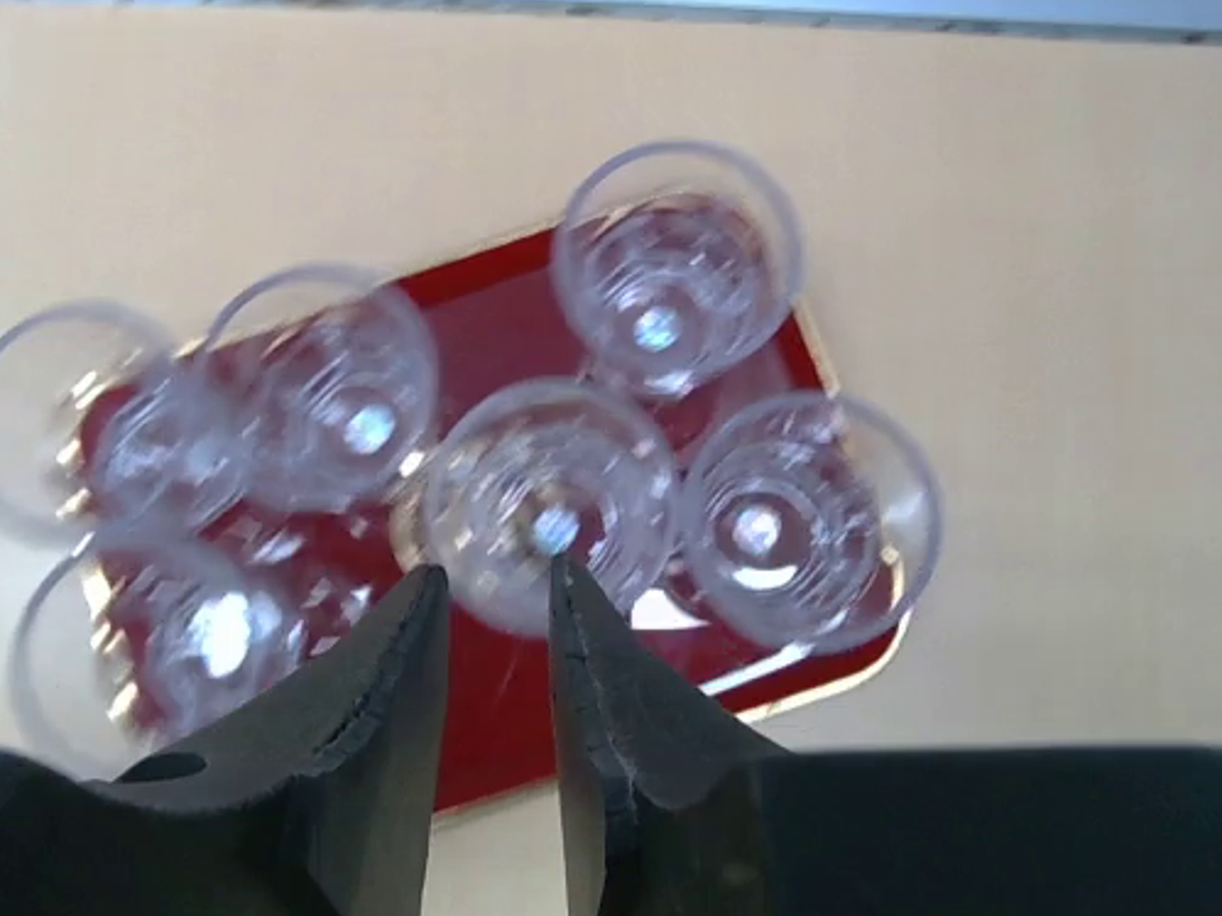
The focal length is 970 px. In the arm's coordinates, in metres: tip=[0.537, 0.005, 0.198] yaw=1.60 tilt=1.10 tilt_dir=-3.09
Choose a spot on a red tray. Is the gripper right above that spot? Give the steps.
Red tray: at (486, 295)
Where the gripper would land: (542, 635)
Error right in the picture ≈ -0.017 m
Error up in the picture ≈ 0.111 m
Picture right, in the arm's axes = (cos(yaw), sin(yaw)) = (cos(1.60), sin(1.60)) = (-0.029, 1.000)
Picture up, in the arm's axes = (-sin(yaw), cos(yaw)) = (-1.000, -0.029)
Move = error right · picture right + error up · picture up = -0.017 · (-0.029, 1.000) + 0.111 · (-1.000, -0.029) = (-0.111, -0.020) m
New position = tip + move = (0.537, 0.005) + (-0.111, -0.020) = (0.426, -0.015) m
Distance to move = √((-0.111)² + (-0.020)²) = 0.113 m
Lined up (within 0.02 m)? 0.113 ≥ 0.02, so no
